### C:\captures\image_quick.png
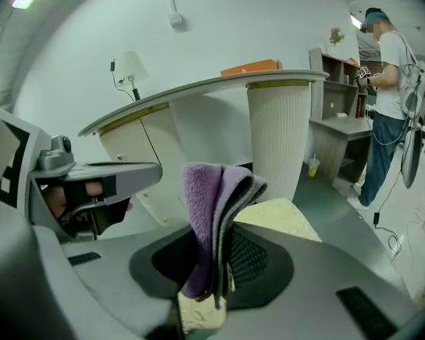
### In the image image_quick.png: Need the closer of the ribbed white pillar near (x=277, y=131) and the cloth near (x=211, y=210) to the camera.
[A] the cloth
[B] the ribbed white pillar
[A] the cloth

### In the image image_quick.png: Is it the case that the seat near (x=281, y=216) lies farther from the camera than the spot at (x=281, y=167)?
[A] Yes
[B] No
[B] No

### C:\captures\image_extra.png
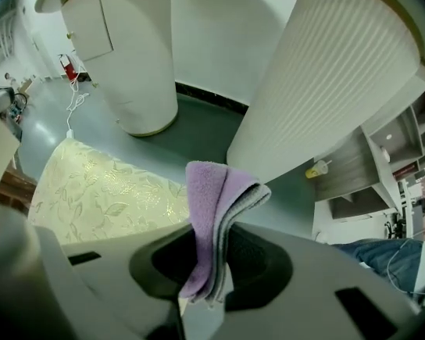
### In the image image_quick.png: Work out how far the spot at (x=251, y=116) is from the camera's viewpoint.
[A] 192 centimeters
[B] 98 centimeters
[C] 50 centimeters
[C] 50 centimeters

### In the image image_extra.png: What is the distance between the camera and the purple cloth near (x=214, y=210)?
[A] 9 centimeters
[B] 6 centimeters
[A] 9 centimeters

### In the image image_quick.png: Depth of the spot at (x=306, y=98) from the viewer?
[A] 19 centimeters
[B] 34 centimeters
[B] 34 centimeters

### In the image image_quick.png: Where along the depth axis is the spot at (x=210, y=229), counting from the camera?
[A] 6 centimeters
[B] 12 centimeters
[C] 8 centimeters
[C] 8 centimeters

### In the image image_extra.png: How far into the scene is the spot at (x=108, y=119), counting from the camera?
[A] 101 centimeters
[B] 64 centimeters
[B] 64 centimeters

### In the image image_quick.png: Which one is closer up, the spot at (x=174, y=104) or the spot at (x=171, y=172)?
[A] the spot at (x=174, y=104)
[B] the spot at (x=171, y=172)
[B] the spot at (x=171, y=172)

